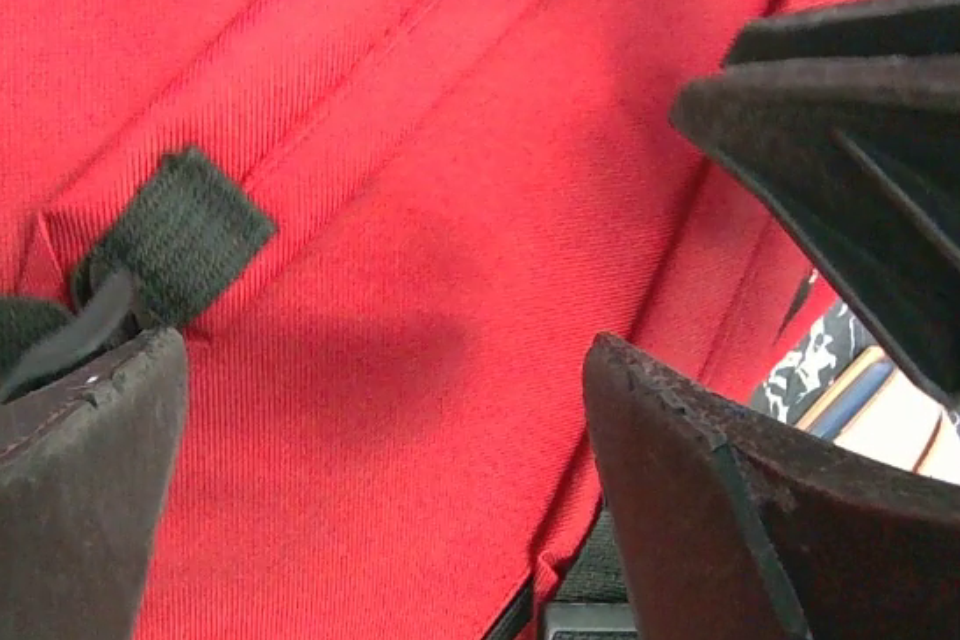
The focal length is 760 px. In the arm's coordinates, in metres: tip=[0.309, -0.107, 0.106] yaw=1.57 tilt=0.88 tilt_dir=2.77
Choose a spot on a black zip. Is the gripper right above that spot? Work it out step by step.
Black zip: pixel (513, 619)
Spot straight below the gripper: (333, 325)
Error right in the picture ≈ 0.053 m
Error up in the picture ≈ -0.086 m
Picture right, in the arm's axes = (cos(yaw), sin(yaw)) = (cos(1.57), sin(1.57)) = (0.001, 1.000)
Picture up, in the arm's axes = (-sin(yaw), cos(yaw)) = (-1.000, 0.001)
Move = error right × picture right + error up × picture up = 0.053 × (0.001, 1.000) + (-0.086) × (-1.000, 0.001) = (0.086, 0.053) m
Target = tip + move = (0.309, -0.107) + (0.086, 0.053) = (0.395, -0.054) m
Distance to move = √(0.086² + 0.053²) = 0.101 m
Lined up (within 0.02 m)? 0.101 ≥ 0.02, so no
